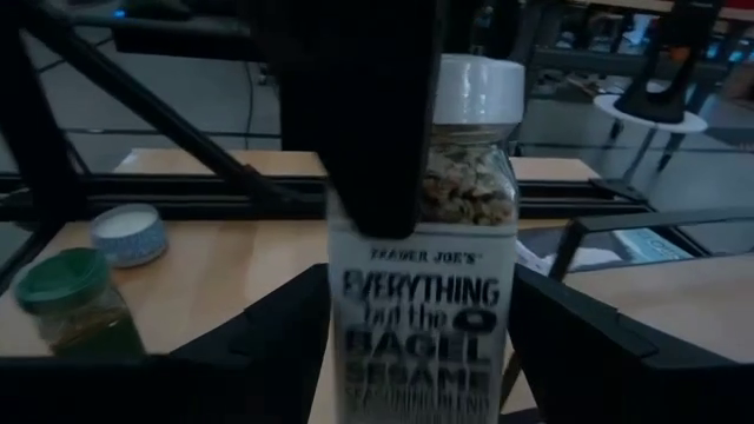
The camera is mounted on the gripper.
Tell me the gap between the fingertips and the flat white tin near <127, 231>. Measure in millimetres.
355 mm
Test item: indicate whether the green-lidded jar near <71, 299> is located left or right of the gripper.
left
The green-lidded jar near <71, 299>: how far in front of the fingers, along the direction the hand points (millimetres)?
85 mm
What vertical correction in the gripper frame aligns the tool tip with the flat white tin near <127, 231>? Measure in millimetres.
88 mm down
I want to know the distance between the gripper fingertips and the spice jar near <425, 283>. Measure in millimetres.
24 mm
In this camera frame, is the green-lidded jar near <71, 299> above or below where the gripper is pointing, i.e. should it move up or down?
down
